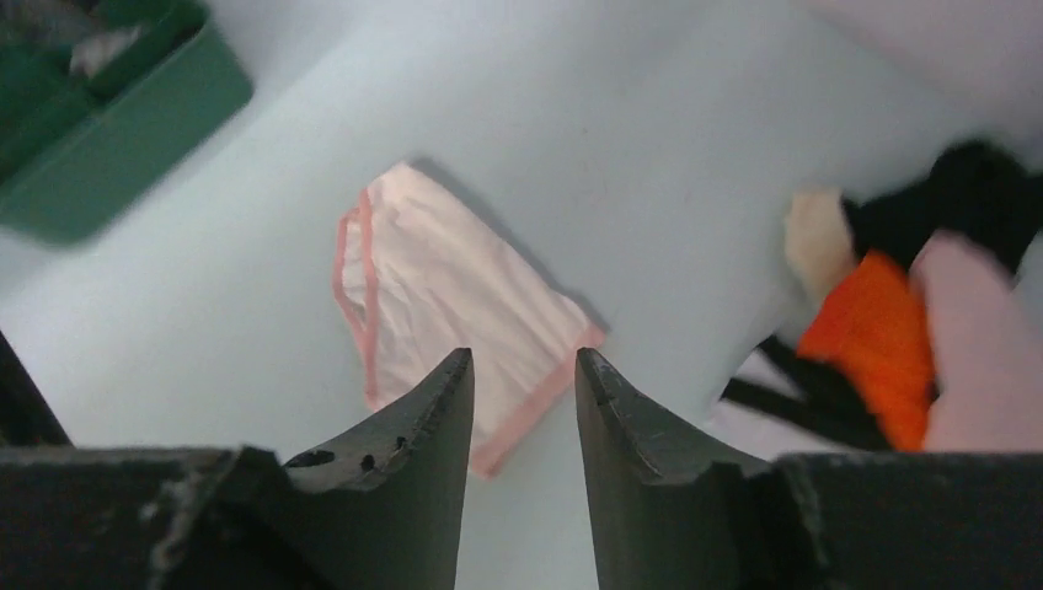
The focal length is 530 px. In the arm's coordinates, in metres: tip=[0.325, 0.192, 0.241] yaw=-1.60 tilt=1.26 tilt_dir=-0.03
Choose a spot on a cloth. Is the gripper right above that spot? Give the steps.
Cloth: at (439, 291)
Spot straight below the gripper: (522, 445)
Offset right in the image ~ -0.063 m
Offset up in the image ~ 0.111 m
Image right, in the arm's axes = (cos(yaw), sin(yaw)) = (cos(-1.60), sin(-1.60)) = (-0.029, -1.000)
Image up, in the arm's axes = (-sin(yaw), cos(yaw)) = (1.000, -0.029)
Move = offset right * image right + offset up * image up = -0.063 * (-0.029, -1.000) + 0.111 * (1.000, -0.029) = (0.113, 0.060) m
Target = tip + move = (0.325, 0.192) + (0.113, 0.060) = (0.438, 0.252) m
Length of the move = sqrt(0.113**2 + 0.060**2) = 0.128 m
Lined up (within 0.02 m)? 0.128 >= 0.02, so no
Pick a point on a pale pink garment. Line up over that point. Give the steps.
Pale pink garment: at (987, 411)
Spot straight below the gripper: (522, 445)
Offset right in the image ~ 0.268 m
Offset up in the image ~ 0.011 m
Image right, in the arm's axes = (cos(yaw), sin(yaw)) = (cos(-1.60), sin(-1.60)) = (-0.029, -1.000)
Image up, in the arm's axes = (-sin(yaw), cos(yaw)) = (1.000, -0.029)
Move = offset right * image right + offset up * image up = 0.268 * (-0.029, -1.000) + 0.011 * (1.000, -0.029) = (0.003, -0.268) m
Target = tip + move = (0.325, 0.192) + (0.003, -0.268) = (0.328, -0.076) m
Length of the move = sqrt(0.003**2 + (-0.268)**2) = 0.268 m
Lined up already (within 0.02 m)? 0.268 >= 0.02, so no
